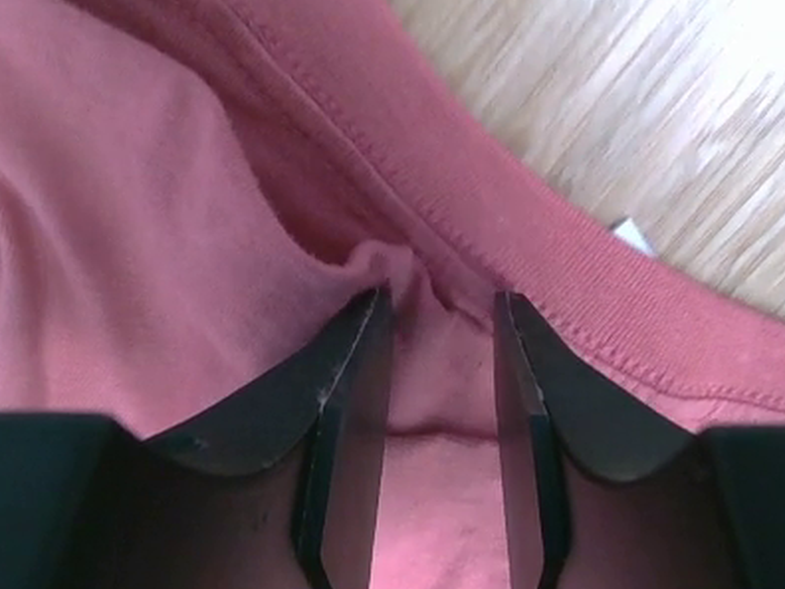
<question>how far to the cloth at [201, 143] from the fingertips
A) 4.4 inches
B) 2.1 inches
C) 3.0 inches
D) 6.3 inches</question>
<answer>B</answer>
